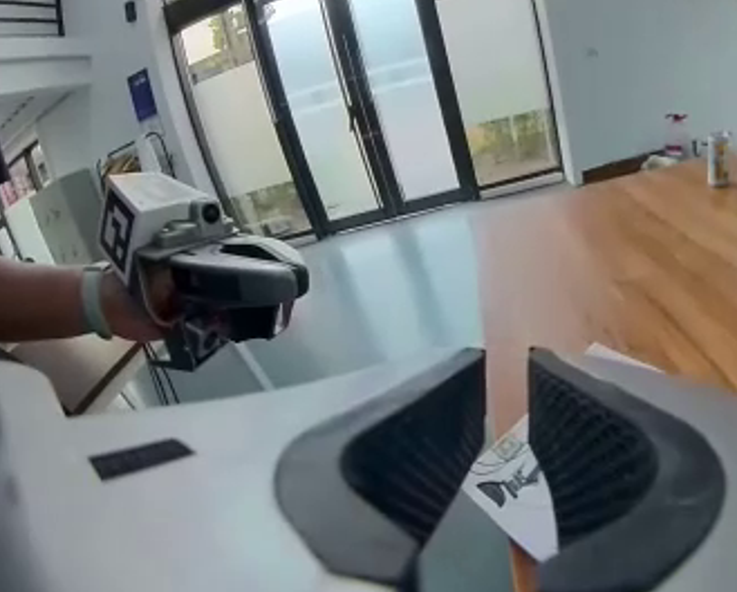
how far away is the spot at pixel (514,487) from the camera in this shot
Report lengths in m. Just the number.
0.35

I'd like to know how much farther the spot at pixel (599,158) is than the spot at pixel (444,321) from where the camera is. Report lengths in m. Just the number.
0.44

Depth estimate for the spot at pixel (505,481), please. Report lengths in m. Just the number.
0.36

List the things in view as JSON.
["gripper jaws", "hand-held gripper device", "person's arm", "wristband", "glass doors", "wooden table", "can", "clear container with a red top", "white paper with black print", "blue wall sign"]

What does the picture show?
A gripper's dark jaws point over a wooden table with a printed white sheet, while a person's arm holds another gripper device at the left in a bright room with glass doors.

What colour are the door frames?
Black

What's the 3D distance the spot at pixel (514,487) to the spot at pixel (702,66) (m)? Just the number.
3.87

